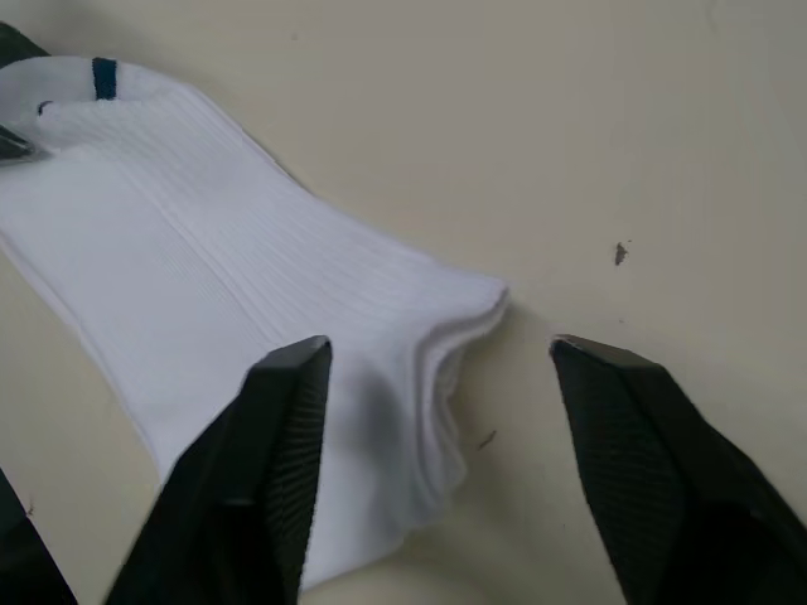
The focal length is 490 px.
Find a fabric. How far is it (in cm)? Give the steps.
Pixel: (158, 230)
Edges: (137, 426), (292, 179)
Size in the image = sqrt((292 - 137)**2 + (426 - 179)**2) = 292 px
Real size ~ 8.9 cm
Depth = focal length * real size / size in the image = 490 * 8.9 / 292 = 14.9 cm
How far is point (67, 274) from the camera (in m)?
0.165
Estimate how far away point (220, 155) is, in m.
0.166
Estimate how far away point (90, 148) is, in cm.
16.5
